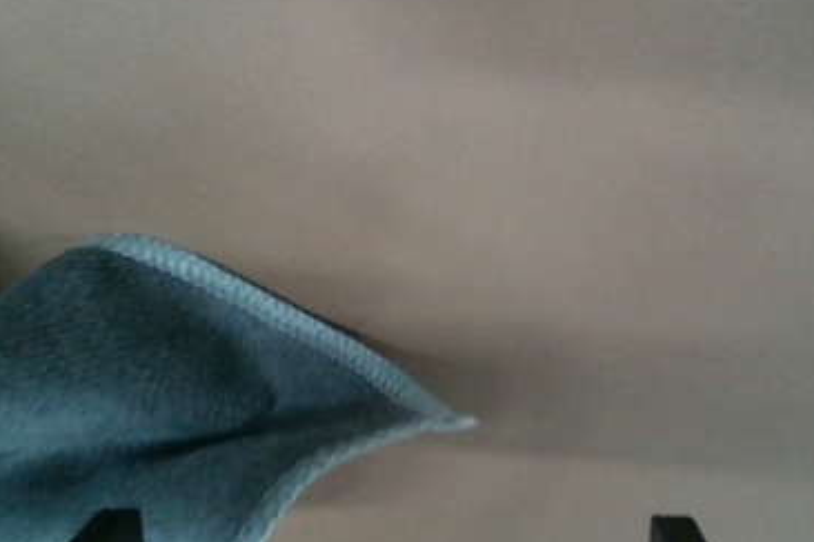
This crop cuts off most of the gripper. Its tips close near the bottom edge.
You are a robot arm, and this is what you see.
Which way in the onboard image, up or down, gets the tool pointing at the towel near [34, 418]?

That's a move up.

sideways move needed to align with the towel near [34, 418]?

Looks like 7.5 centimetres left.

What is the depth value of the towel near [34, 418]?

Close to 17.2 centimetres.

